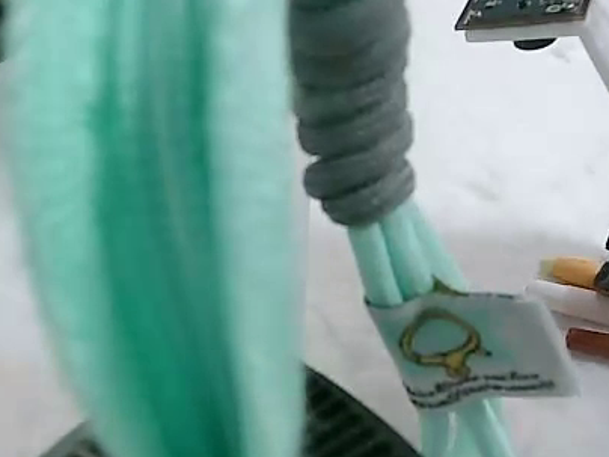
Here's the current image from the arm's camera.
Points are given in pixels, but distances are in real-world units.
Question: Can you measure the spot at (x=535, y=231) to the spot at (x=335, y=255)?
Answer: around 0.093 meters

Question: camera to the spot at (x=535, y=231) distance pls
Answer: around 0.325 meters

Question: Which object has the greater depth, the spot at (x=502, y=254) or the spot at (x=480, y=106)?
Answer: the spot at (x=480, y=106)

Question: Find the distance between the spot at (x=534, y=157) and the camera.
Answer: around 0.362 meters

